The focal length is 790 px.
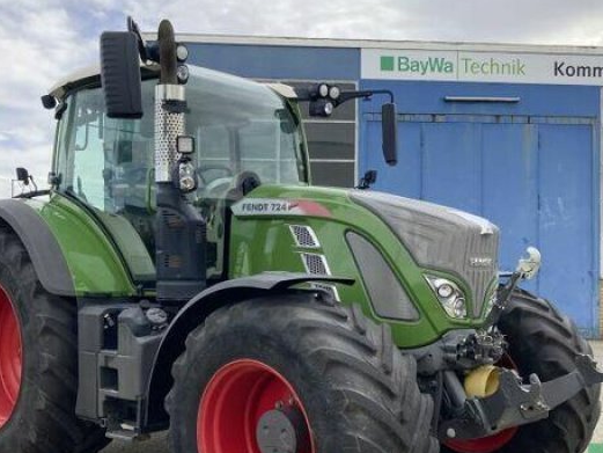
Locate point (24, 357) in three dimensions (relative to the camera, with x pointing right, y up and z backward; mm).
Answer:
(-1659, -783, -4691)

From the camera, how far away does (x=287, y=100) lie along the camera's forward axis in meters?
5.34

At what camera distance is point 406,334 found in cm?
383

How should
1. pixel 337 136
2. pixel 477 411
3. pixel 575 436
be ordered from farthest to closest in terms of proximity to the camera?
pixel 337 136, pixel 575 436, pixel 477 411

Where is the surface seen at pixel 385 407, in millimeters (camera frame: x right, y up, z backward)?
(323, -689, -3000)

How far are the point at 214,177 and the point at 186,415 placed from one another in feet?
4.98

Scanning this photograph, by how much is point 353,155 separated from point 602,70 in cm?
516

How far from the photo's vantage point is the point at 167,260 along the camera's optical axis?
4352mm

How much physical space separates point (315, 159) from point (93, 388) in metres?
11.1

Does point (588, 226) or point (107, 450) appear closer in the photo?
point (107, 450)

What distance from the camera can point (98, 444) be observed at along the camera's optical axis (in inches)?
192

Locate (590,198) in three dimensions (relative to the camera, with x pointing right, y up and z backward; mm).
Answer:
(5625, 535, -15542)

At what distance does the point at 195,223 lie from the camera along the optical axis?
433 cm

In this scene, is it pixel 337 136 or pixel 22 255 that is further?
pixel 337 136

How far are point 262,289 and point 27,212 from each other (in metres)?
2.29

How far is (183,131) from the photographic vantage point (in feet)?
14.5

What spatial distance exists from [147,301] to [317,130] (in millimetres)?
10912

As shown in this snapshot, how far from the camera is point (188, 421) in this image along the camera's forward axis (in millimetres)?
3579

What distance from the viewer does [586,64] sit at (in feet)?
51.4

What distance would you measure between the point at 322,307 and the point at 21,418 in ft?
7.73

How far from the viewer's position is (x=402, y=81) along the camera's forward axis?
604 inches

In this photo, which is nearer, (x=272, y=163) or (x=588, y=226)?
(x=272, y=163)

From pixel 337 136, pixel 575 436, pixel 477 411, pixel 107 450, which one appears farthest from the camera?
pixel 337 136
